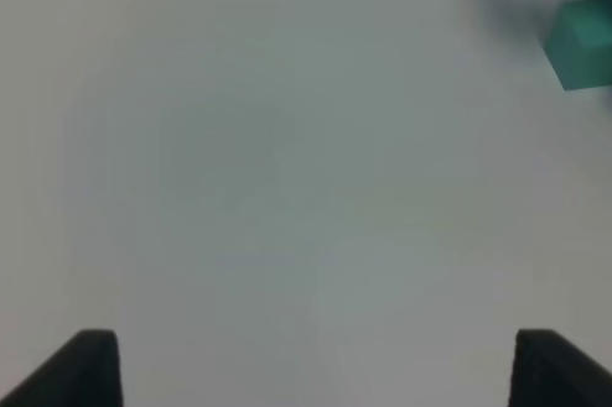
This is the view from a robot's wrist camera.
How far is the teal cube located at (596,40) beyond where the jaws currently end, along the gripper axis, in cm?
roughly 34.9 centimeters
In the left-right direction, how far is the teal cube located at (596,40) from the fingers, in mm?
177 millimeters to the right
